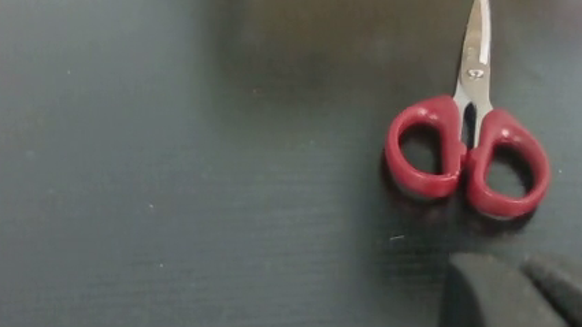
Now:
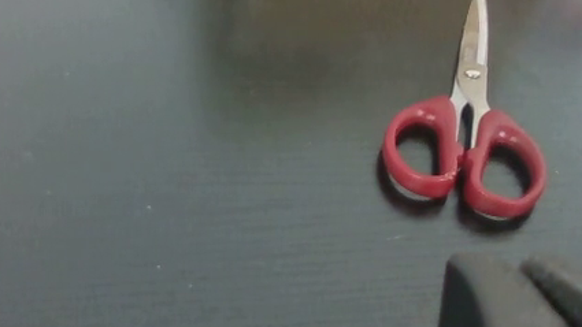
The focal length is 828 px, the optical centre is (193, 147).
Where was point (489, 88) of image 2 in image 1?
[492, 87]
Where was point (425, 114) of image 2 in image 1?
[427, 113]
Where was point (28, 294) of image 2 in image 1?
[30, 293]
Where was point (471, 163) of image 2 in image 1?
[474, 163]
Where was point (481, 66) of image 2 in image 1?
[484, 65]
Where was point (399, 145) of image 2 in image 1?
[402, 145]
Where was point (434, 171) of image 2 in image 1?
[437, 171]
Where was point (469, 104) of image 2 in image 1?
[471, 104]
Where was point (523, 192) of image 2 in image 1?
[526, 191]
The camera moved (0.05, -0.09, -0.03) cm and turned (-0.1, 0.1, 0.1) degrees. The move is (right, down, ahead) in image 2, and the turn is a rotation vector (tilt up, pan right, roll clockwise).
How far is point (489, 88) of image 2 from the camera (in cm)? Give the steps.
In image 1: (492, 87)
Lens distortion: small
Corrected for the turn = (492, 87) rotated by (0.1, -0.1, -0.1) degrees = (490, 85)
Disparity in y = 85 − 88 = -3 px, too small to triangulate
Depth ≈ 38.6 cm
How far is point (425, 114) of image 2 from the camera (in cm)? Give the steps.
In image 1: (427, 113)
Lens distortion: small
Corrected for the turn = (427, 113) rotated by (0.1, -0.1, -0.1) degrees = (425, 111)
Disparity in y = 111 − 114 = -3 px, too small to triangulate
Depth ≈ 35.2 cm
